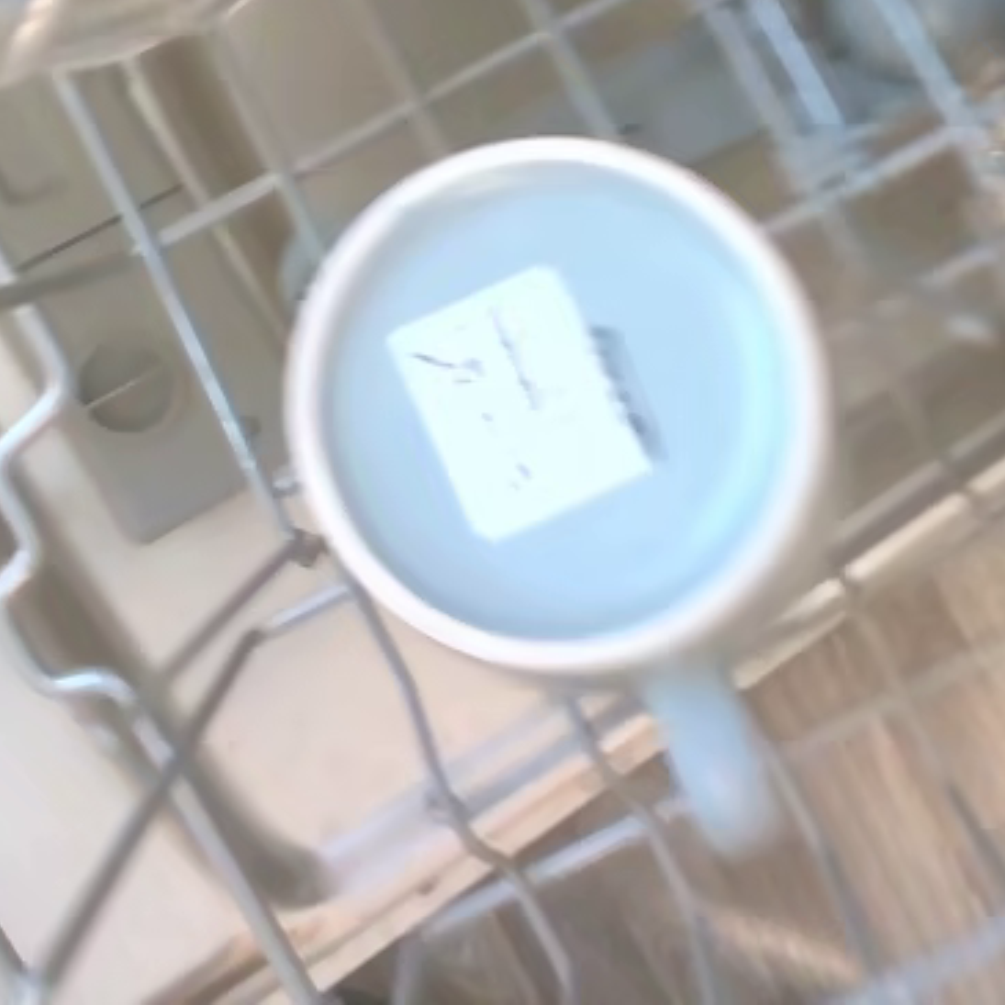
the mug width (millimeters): 85
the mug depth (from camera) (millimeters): 241
